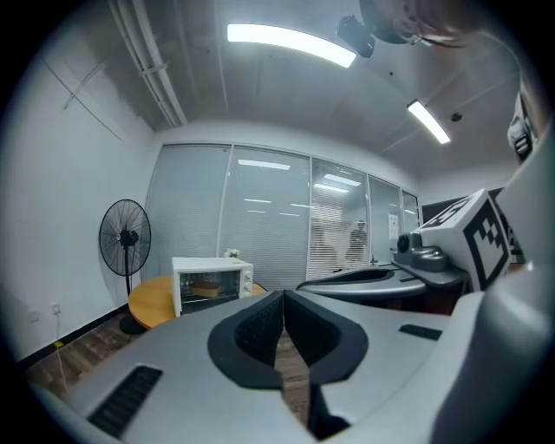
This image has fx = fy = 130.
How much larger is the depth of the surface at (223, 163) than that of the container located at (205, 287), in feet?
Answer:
2.8 feet
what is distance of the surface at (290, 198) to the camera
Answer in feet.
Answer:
5.2 feet
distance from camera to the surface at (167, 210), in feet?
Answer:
4.3 feet
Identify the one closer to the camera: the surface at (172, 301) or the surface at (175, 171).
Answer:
the surface at (172, 301)
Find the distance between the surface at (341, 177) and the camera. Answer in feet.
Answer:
5.8 feet
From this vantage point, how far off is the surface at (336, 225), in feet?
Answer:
5.5 feet
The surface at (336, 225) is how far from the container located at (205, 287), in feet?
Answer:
5.3 feet
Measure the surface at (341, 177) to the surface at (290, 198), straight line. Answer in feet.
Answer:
2.9 feet
